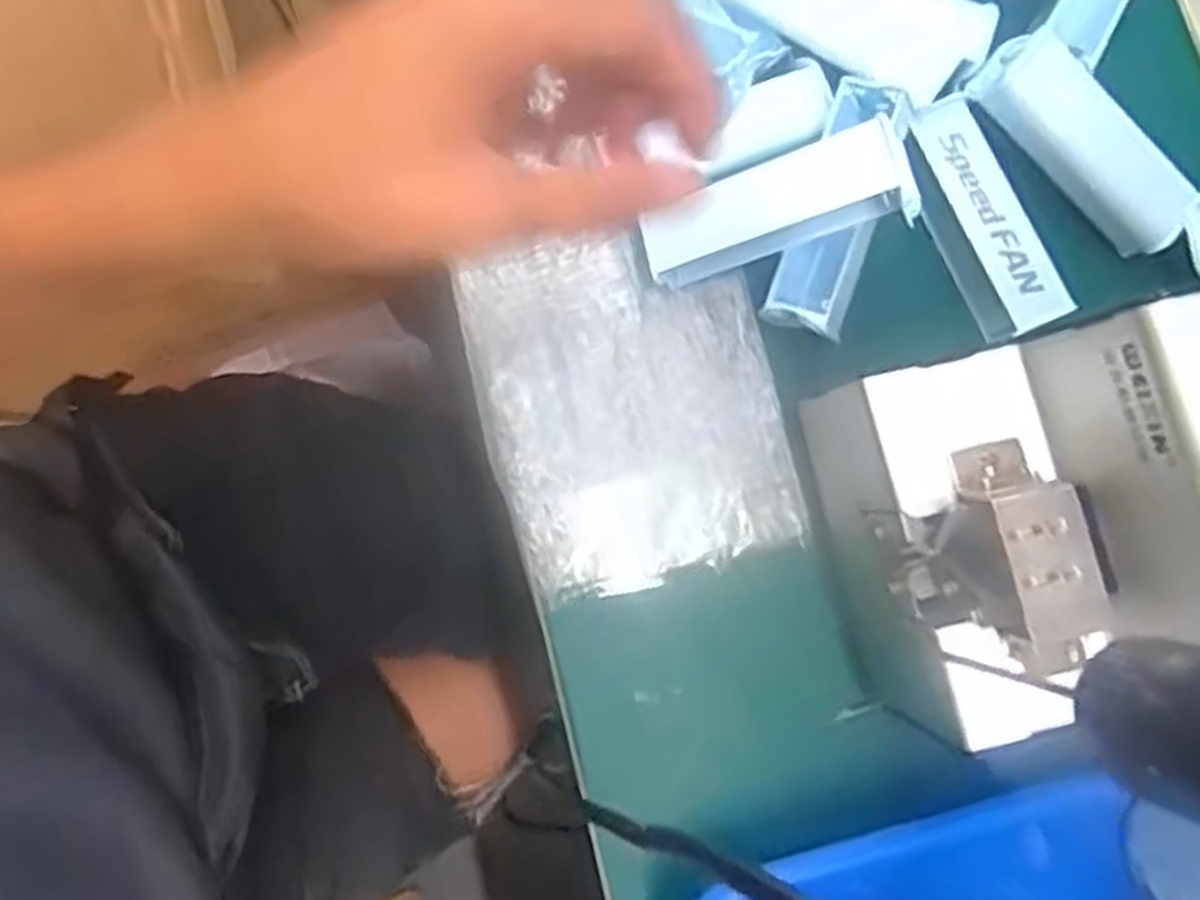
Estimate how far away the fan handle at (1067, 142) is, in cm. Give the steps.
Edges: (995, 51), (1178, 239)
True size ≈ 10.6 cm
Size in pixels = sqrt((1178 - 995)^2 + (239 - 51)^2) = 262 px
Focal length ≈ 940 px
Depth = focal length * true size / size in pixels = 940 * 10.6 / 262 = 38.0 cm
